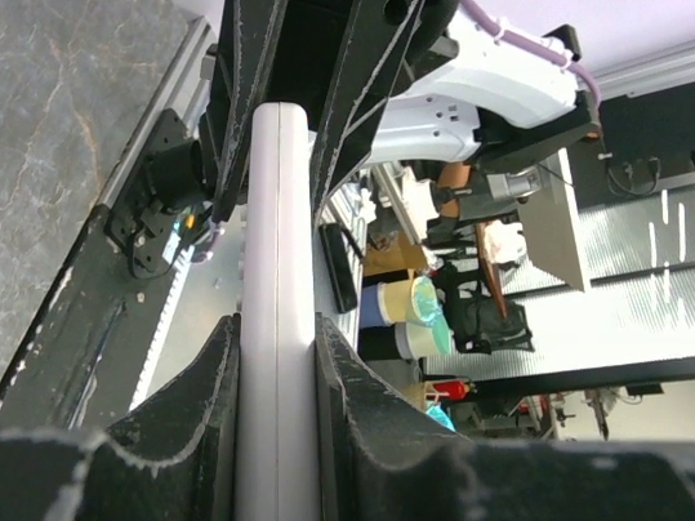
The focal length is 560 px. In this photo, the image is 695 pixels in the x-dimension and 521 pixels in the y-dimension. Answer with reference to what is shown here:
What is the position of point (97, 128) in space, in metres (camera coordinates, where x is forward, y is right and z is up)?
(0.505, -0.240, 0.126)

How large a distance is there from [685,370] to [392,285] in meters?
2.320

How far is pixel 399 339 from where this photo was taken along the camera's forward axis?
10.636ft

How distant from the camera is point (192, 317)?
1.917 ft

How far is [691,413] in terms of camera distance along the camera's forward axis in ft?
13.410

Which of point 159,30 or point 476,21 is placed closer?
point 476,21

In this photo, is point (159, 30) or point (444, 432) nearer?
point (444, 432)

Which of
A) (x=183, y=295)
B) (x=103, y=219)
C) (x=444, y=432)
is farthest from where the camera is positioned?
(x=183, y=295)

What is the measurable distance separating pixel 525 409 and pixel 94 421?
4.882m

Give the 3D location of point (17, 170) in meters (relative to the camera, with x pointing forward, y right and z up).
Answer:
(0.410, -0.261, 0.071)

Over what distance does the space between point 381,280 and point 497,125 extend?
259.6 centimetres

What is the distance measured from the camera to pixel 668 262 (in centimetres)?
441.8

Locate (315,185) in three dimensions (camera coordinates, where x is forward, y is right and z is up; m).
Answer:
(0.172, -0.010, 0.023)

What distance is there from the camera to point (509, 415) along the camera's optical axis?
4.863m

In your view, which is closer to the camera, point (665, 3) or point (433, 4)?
point (433, 4)

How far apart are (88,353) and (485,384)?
4.337 meters

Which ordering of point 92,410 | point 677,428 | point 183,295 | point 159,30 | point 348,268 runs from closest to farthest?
point 92,410 < point 183,295 < point 159,30 < point 348,268 < point 677,428

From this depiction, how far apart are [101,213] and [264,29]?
14.66 inches

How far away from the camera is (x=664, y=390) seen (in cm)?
418.7

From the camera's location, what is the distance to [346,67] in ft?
0.577

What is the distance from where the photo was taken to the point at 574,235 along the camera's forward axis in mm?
1037

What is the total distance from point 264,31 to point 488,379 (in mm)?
4577

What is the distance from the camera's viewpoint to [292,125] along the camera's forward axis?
6.23 inches
